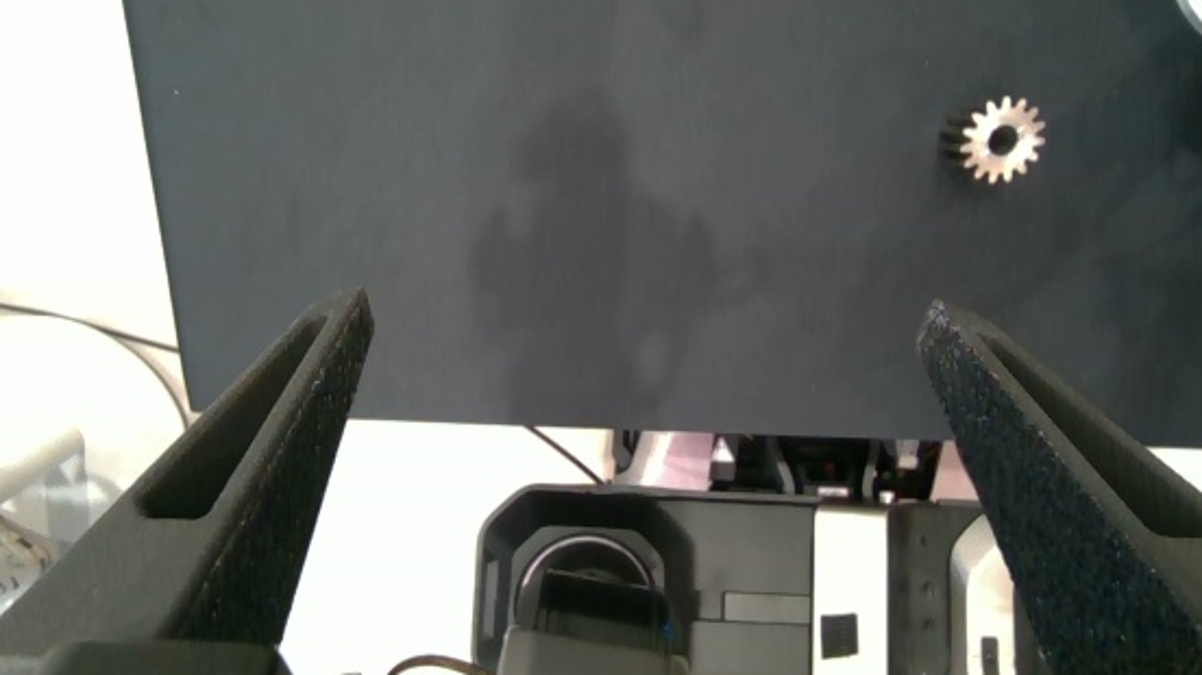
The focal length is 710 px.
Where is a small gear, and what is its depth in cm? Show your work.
Location: (991, 140)
Edges: (982, 111), (1012, 174)
Span in the image = √((1012 − 982)² + (174 − 111)²) = 70 px
Physical span ≈ 3.6 cm
Distance = focal length × physical span / span in the image = 710 × 3.6 / 70 = 36.5 cm
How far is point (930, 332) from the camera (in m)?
0.12
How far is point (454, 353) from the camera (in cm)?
41.9
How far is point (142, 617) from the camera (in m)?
0.07
